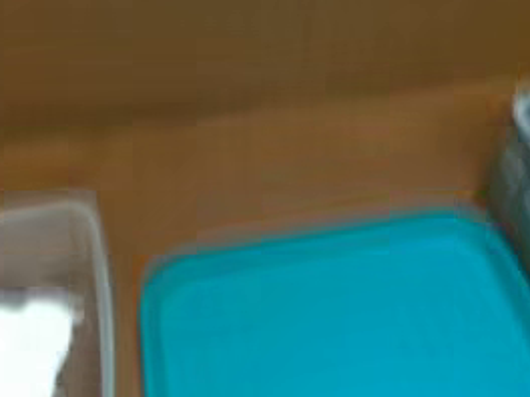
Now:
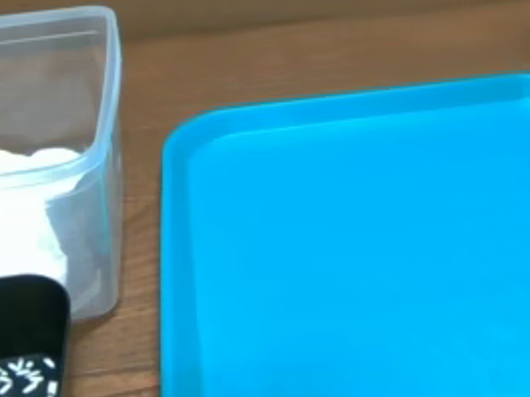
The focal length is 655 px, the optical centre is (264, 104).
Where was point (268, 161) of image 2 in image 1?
[228, 310]
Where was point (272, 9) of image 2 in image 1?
[226, 100]
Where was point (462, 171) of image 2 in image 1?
[384, 325]
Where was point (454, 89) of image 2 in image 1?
[383, 228]
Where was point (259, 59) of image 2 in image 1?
[216, 165]
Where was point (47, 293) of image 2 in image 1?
out of view
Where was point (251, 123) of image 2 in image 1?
[213, 265]
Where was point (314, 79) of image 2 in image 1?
[265, 197]
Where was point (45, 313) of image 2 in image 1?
out of view
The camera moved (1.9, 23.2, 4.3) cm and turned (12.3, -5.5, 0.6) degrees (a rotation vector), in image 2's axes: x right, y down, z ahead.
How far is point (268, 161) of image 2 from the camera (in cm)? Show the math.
In image 1: (228, 310)
Lens distortion: small
Corrected for the turn = (228, 310) rotated by (-12.3, 5.5, -0.6) degrees = (294, 478)
Parallax in y = 478 - 161 = 317 px
Pixels from centre = 478 - 104 = 374 px
Depth = (focal length × move down - pixels from centre × move ahead) / parallax = (655 × 23.2 - 374 × 4.3) / 317 = (15196 - 1608.2) / 317 = 13587.8 / 317 = 42.9 cm
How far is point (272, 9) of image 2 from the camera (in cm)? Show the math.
In image 1: (226, 100)
Lens distortion: small
Corrected for the turn = (226, 100) rotated by (-12.3, 5.5, -0.6) degrees = (290, 243)
Parallax in y = 243 - 9 = 234 px
Pixels from centre = 243 - 104 = 139 px
Depth = (focal length × move down - pixels from centre × move ahead) / parallax = (655 × 23.2 - 139 × 4.3) / 234 = (15196 - 597.7) / 234 = 14598.3 / 234 = 62.4 cm
